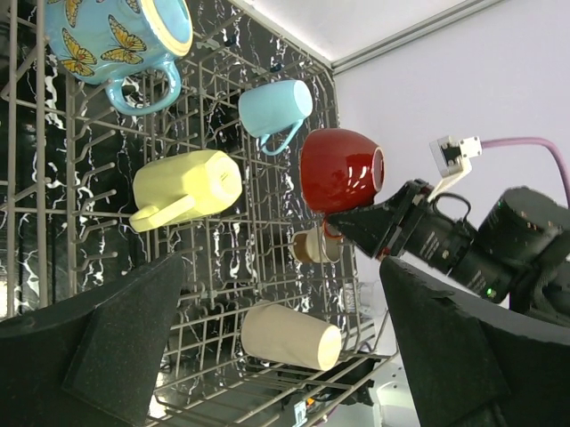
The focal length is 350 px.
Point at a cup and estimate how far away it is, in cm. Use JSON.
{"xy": [179, 189], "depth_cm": 37.9}
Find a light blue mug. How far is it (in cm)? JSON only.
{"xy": [105, 40], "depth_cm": 31.6}
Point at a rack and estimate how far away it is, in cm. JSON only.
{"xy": [76, 153], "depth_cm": 41.4}
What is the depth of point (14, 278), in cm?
35.1
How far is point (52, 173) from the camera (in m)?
0.391
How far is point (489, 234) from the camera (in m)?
0.341
